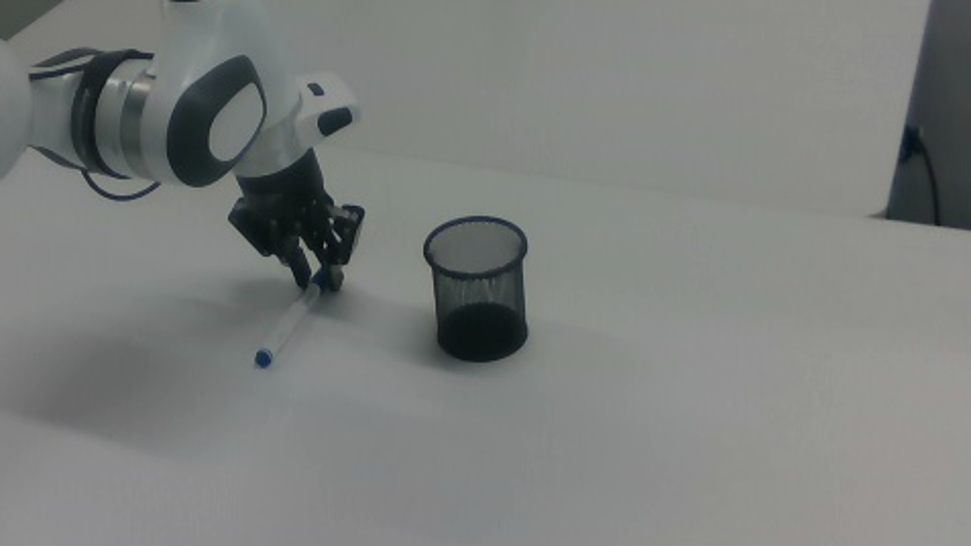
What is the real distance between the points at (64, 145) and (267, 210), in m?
0.203
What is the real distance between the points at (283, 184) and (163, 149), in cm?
17.3
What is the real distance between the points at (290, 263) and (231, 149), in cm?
25.5
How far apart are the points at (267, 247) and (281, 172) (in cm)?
13.1
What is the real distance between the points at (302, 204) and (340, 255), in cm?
7.7
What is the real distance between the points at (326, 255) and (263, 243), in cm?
6.7
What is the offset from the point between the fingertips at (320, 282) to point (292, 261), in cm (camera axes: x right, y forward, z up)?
-2.8, -2.1, 2.1
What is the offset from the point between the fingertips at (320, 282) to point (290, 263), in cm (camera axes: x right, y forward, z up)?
-2.9, -2.1, 1.9
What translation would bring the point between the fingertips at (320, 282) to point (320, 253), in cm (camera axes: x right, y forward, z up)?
0.0, -5.3, 3.0
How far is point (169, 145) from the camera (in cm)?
93.0
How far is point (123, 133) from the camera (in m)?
0.948
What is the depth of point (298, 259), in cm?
120.1
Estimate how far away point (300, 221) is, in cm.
112.8
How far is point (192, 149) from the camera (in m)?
0.936
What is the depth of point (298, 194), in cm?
109.3
